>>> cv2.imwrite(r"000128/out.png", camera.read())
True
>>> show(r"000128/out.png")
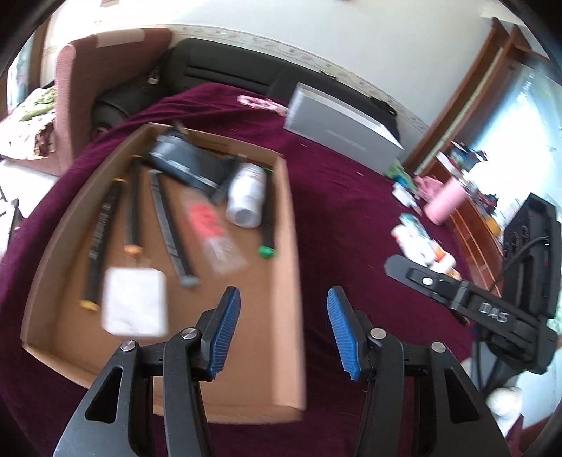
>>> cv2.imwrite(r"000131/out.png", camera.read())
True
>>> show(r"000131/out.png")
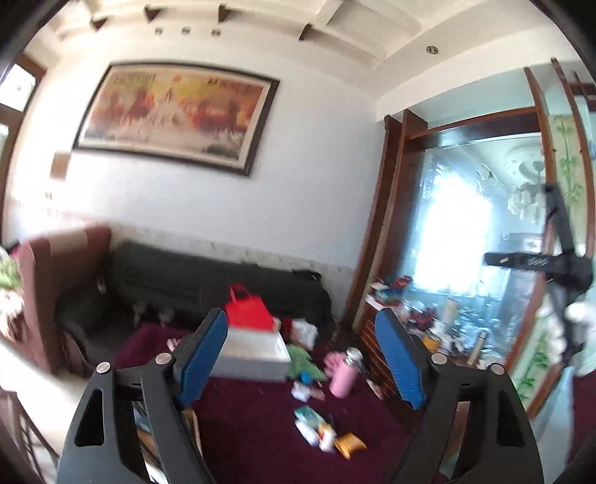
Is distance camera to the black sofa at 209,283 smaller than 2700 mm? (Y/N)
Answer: Y.
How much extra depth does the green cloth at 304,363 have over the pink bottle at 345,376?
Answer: 141 mm.
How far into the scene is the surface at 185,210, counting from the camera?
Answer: 1647 mm.
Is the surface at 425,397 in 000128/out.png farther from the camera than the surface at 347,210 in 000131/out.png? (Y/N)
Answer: N.
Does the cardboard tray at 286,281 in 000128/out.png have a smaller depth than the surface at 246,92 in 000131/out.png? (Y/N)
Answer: Y.
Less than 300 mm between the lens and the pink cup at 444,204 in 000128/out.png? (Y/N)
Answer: N.
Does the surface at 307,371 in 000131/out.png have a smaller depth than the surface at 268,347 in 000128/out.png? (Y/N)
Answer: N.
